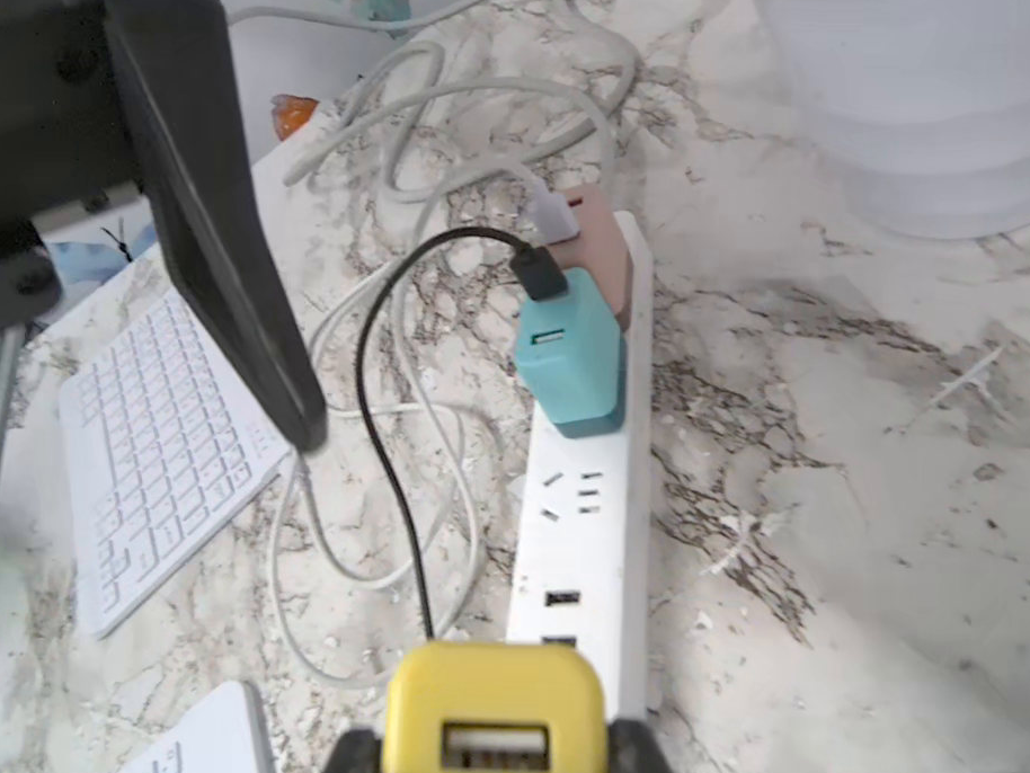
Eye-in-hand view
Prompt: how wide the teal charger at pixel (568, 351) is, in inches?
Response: 1.6 inches

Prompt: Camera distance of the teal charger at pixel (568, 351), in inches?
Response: 10.1 inches

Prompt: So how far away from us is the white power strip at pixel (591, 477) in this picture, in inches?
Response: 10.8 inches

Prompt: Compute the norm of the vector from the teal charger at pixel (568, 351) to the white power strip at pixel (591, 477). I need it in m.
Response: 0.047 metres

